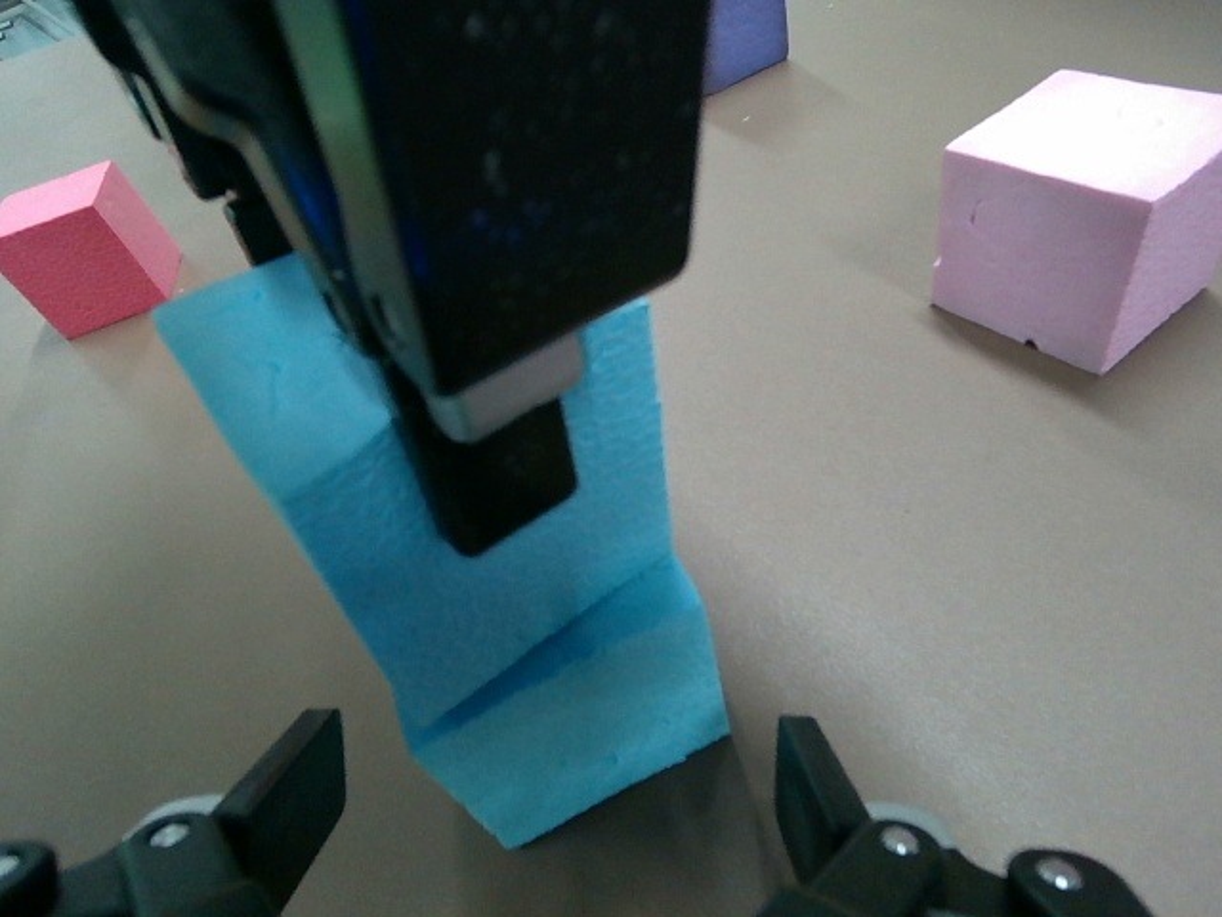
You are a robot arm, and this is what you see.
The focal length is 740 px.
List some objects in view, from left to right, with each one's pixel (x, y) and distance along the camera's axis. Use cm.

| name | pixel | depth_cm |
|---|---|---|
| light pink foam cube | [84, 249] | 37.0 |
| light pink foam cube | [1081, 214] | 21.1 |

